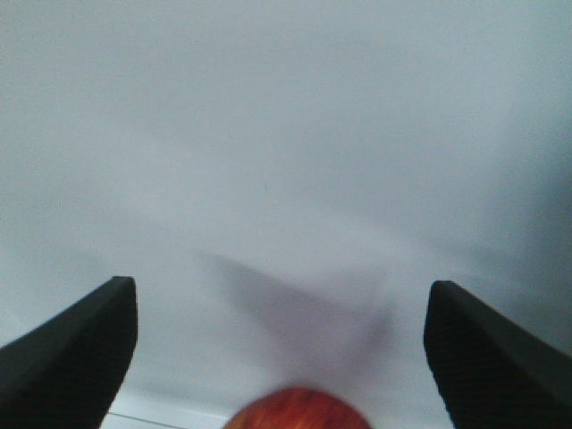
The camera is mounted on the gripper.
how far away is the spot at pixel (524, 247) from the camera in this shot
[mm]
156 mm

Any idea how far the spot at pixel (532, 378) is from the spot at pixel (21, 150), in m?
0.18 m

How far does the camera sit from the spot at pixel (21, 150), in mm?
170 mm

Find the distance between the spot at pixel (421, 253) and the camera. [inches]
6 in

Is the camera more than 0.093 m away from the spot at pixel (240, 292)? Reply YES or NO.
YES

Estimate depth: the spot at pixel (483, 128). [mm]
152 mm

